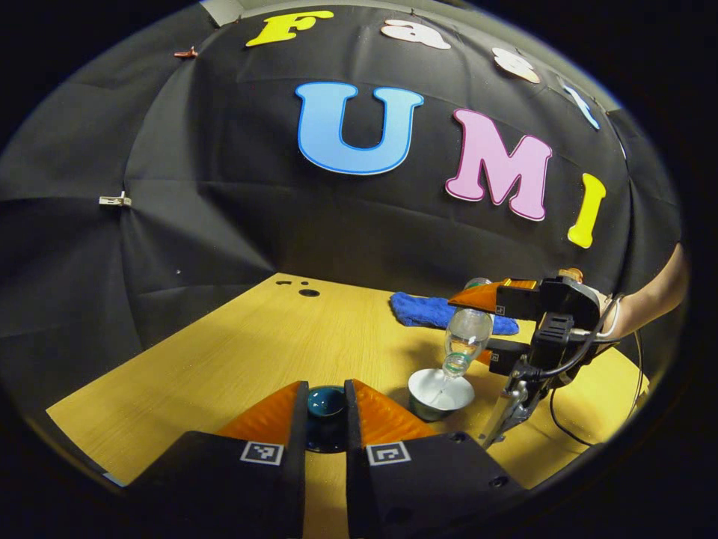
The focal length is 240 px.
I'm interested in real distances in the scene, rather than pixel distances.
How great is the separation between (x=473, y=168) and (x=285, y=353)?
0.642 m

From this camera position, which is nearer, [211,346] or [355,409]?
[355,409]

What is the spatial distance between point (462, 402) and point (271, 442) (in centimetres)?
20.9

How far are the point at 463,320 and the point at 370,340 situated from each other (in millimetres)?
205

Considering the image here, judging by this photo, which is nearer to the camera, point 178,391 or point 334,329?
point 178,391

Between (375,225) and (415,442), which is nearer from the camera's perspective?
(415,442)

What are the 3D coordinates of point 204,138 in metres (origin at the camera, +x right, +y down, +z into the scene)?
(-0.431, -0.457, 0.499)

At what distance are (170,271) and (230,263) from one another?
0.194 m

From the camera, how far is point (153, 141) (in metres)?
0.383

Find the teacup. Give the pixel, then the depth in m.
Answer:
[440, 393], 0.221 m

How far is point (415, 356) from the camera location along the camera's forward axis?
0.365m

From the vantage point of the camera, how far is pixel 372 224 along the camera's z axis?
0.621 m

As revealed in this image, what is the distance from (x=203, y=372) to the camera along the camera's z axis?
219mm

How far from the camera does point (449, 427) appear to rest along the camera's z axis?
200 millimetres

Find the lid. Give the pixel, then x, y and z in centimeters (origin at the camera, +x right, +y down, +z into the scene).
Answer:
[324,402], at (-1.6, 8.5, 11.5)

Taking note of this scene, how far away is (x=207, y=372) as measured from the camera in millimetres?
222

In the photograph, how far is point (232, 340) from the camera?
12.16 inches

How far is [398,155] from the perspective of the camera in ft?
1.758

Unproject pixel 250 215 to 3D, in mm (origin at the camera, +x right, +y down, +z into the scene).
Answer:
(-303, -178, 619)
